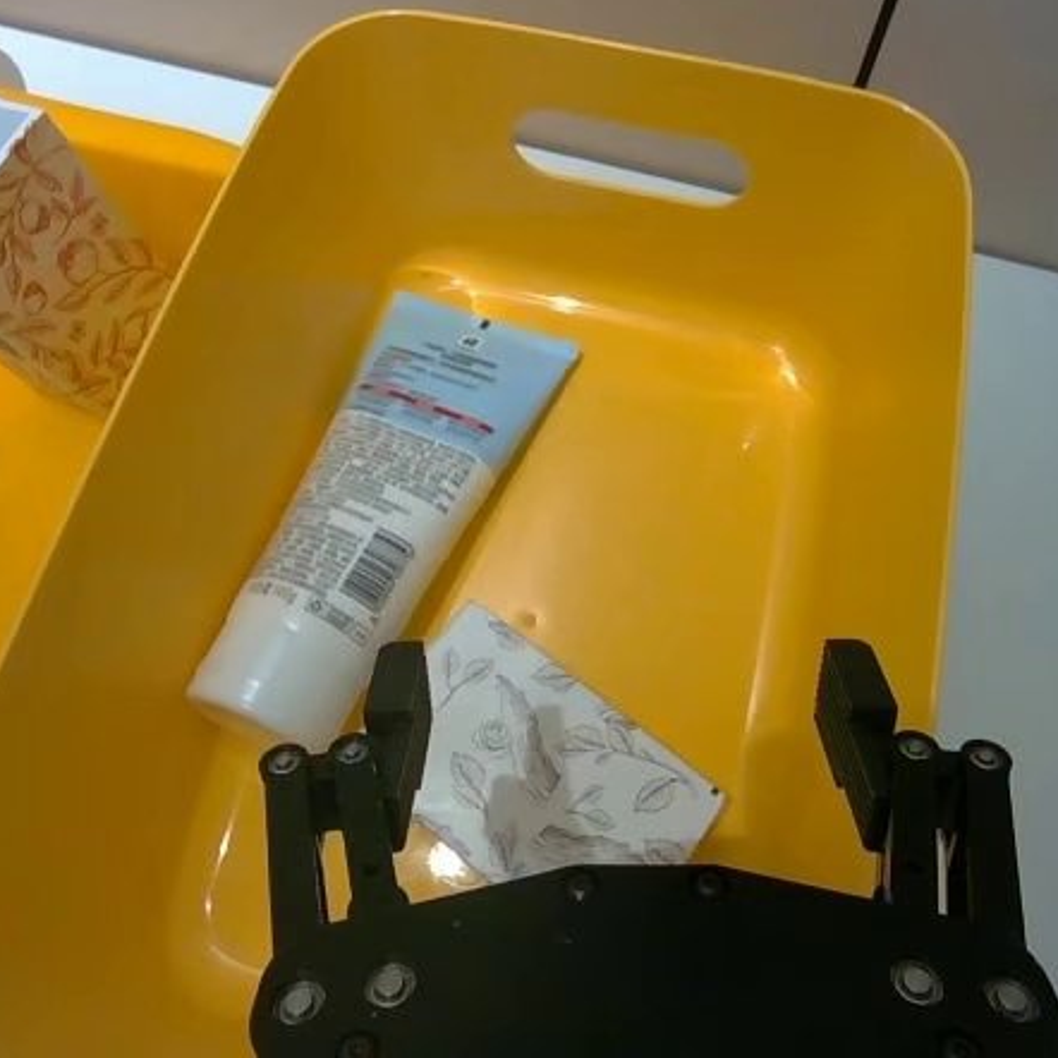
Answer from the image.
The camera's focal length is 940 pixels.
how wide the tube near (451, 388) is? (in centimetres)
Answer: Approx. 5.5 cm
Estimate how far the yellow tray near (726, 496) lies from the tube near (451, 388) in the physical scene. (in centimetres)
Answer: Approx. 10.8 cm
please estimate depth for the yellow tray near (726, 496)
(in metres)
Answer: Approx. 0.347 m
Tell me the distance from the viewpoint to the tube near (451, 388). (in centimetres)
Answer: Approx. 34.0 cm
